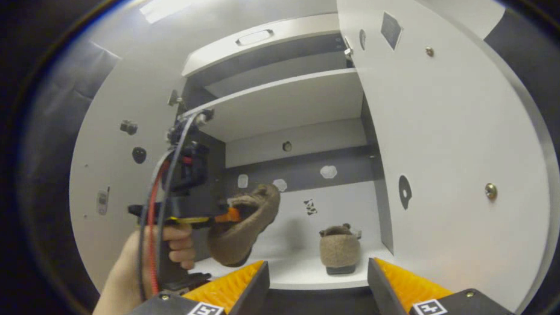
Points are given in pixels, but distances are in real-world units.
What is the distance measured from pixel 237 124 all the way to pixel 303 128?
21.5 cm

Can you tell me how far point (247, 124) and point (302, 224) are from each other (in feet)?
1.286

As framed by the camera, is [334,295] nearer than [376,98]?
No

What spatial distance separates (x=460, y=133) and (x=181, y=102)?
23.50 inches

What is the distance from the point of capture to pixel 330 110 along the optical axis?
1.748 ft

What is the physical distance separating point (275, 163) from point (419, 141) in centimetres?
52.8

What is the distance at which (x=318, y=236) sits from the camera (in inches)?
20.62

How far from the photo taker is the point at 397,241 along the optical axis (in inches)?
8.06

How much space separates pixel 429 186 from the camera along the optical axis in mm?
112

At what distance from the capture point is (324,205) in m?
0.543

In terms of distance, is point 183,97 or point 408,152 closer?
point 408,152

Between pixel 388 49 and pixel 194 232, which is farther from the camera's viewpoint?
pixel 194 232

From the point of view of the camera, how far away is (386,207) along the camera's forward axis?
0.365 metres

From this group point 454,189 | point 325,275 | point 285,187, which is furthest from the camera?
point 285,187

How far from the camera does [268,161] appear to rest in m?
0.644

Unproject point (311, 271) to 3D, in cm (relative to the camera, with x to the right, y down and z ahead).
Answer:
(5.5, 26.0, 32.4)

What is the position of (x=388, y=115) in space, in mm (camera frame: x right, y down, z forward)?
(124, -60, 196)

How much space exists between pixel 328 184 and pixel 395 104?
16.65 inches

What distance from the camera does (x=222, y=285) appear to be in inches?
3.68

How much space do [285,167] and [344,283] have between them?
0.435m

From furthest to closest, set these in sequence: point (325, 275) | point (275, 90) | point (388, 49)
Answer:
point (275, 90) > point (325, 275) > point (388, 49)

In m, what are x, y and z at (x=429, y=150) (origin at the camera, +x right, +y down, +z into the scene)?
(0.105, -0.010, 0.107)

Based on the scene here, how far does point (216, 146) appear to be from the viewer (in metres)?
0.671
